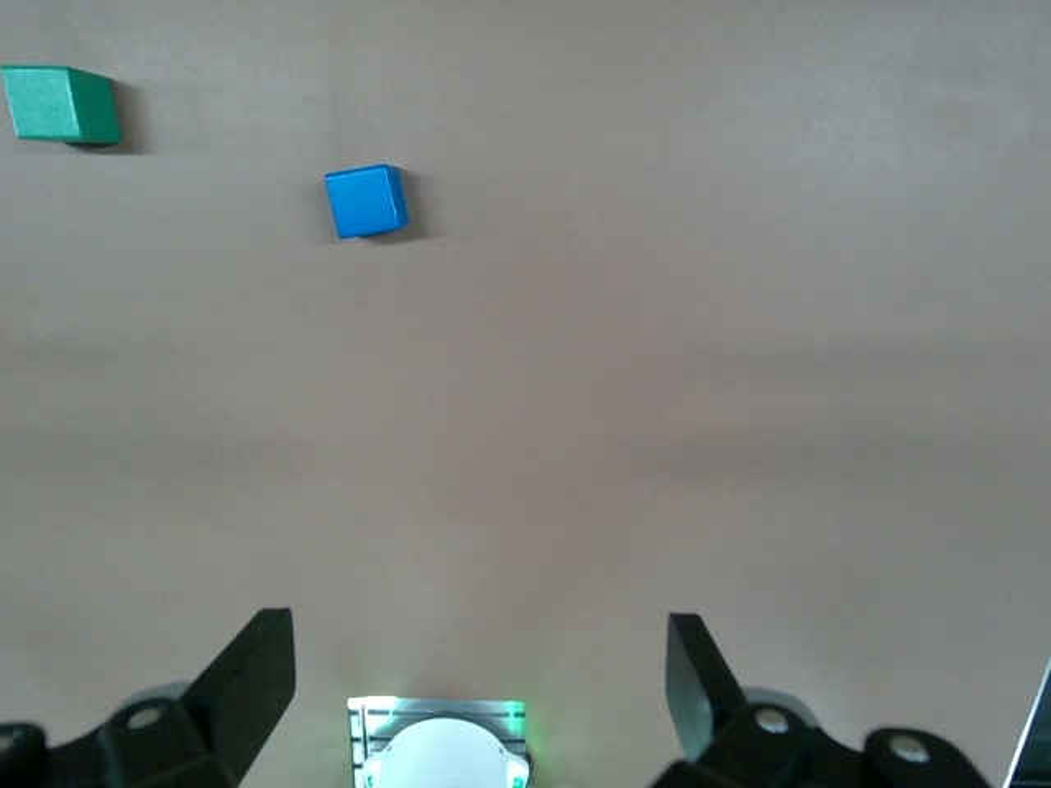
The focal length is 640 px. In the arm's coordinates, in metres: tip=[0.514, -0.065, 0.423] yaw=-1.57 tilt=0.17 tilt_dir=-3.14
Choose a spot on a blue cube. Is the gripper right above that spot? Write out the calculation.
Blue cube: at (363, 199)
Going straight down, the gripper lands at: (512, 330)
Gap right in the picture ~ -0.113 m
Gap up in the picture ~ 0.113 m
Picture right, in the arm's axes = (cos(yaw), sin(yaw)) = (cos(-1.57), sin(-1.57)) = (0.001, -1.000)
Picture up, in the arm's axes = (-sin(yaw), cos(yaw)) = (1.000, 0.001)
Move = gap right * picture right + gap up * picture up = -0.113 * (0.001, -1.000) + 0.113 * (1.000, 0.001) = (0.113, 0.113) m
Target = tip + move = (0.514, -0.065) + (0.113, 0.113) = (0.627, 0.048) m
Distance to move = sqrt(0.113**2 + 0.113**2) = 0.160 m
Lined up (within 0.02 m)? 0.160 >= 0.02, so no
